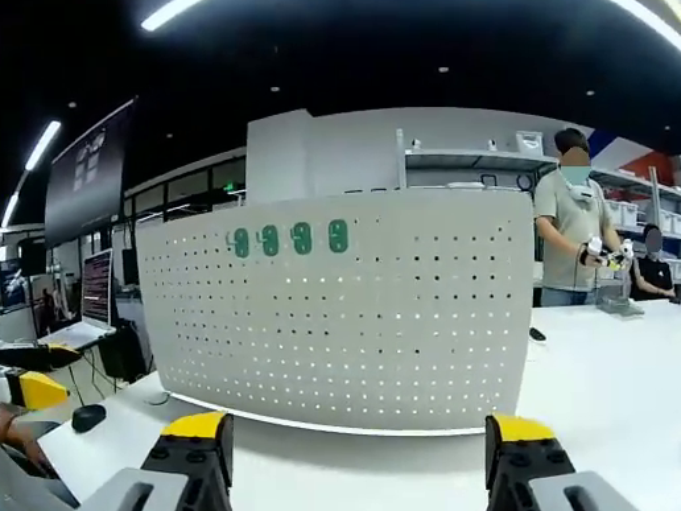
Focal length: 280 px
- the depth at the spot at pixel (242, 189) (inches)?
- approx. 148.0 inches
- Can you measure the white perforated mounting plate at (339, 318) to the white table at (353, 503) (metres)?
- approx. 0.253 metres
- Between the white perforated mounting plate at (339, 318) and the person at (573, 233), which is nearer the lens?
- the white perforated mounting plate
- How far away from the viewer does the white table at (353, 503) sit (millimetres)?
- approx. 235 millimetres
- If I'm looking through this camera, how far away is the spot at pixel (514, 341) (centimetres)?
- approx. 32.5 centimetres
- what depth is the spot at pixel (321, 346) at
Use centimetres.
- approx. 39.1 centimetres
